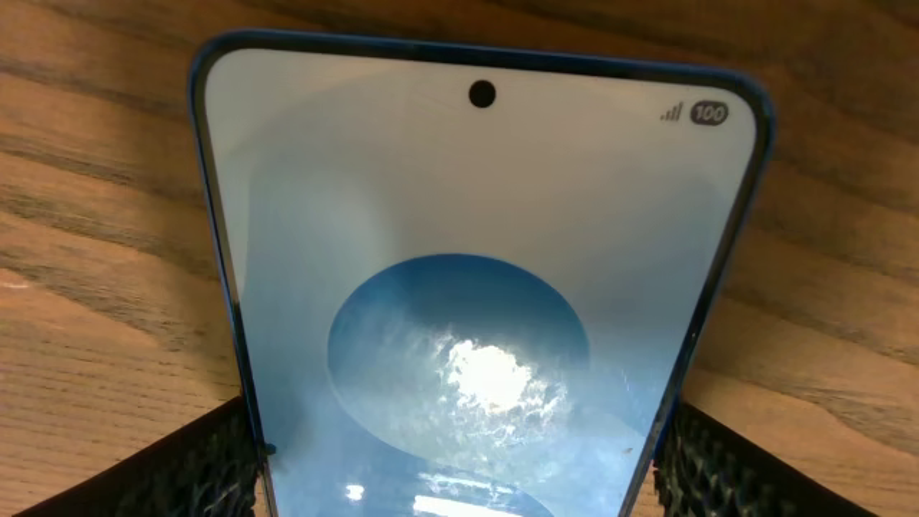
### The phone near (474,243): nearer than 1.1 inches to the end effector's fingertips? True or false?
false

